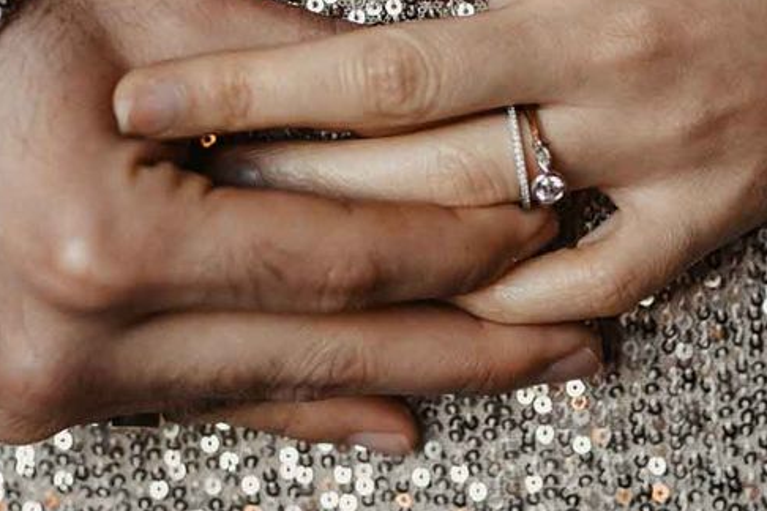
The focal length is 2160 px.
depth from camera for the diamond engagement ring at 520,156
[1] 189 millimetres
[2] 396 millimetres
[2] 396 millimetres
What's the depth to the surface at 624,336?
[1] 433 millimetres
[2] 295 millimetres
[1] 433 millimetres
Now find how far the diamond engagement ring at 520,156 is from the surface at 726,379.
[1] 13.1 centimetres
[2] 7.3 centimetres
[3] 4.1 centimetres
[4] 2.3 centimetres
[2] 7.3 centimetres
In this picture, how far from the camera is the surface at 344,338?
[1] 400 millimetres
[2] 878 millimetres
[1] 400 millimetres
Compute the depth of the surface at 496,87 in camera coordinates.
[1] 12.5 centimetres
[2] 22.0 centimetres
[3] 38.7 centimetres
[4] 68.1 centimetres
[3] 38.7 centimetres
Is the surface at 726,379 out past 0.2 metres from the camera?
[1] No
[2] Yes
[2] Yes
